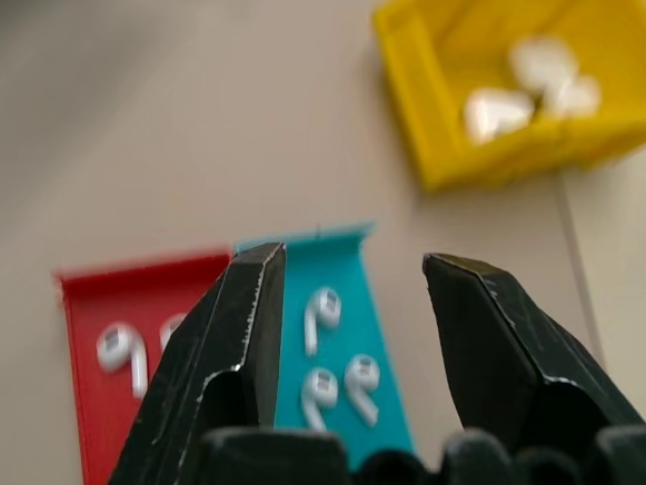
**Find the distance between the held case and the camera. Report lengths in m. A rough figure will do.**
No held case in this image

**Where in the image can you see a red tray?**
column 91, row 348

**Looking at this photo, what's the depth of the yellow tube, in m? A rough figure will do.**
Yellow tube not visible

